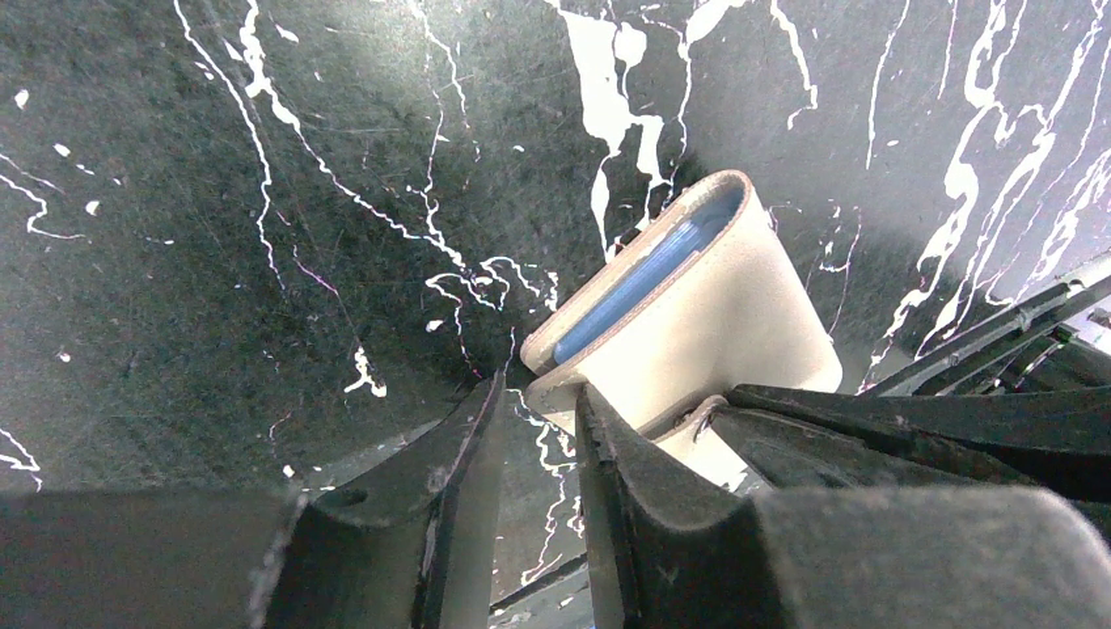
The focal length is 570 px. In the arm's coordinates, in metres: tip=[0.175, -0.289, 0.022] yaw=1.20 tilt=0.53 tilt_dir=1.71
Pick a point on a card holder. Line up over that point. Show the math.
Card holder: pixel (688, 321)
Where the gripper would land: (536, 387)
Gap right in the picture ≈ 0.036 m
Gap up in the picture ≈ 0.018 m
Picture right, in the arm's axes = (cos(yaw), sin(yaw)) = (cos(1.20), sin(1.20)) = (0.362, 0.932)
Picture up, in the arm's axes = (-sin(yaw), cos(yaw)) = (-0.932, 0.362)
Move = gap right × picture right + gap up × picture up = 0.036 × (0.362, 0.932) + 0.018 × (-0.932, 0.362) = (-0.004, 0.040) m
New position = tip + move = (0.175, -0.289) + (-0.004, 0.040) = (0.171, -0.249) m
Length of the move = √((-0.004)² + 0.040²) = 0.040 m
Lined up to begin with (within 0.02 m)? 0.040 ≥ 0.02, so no
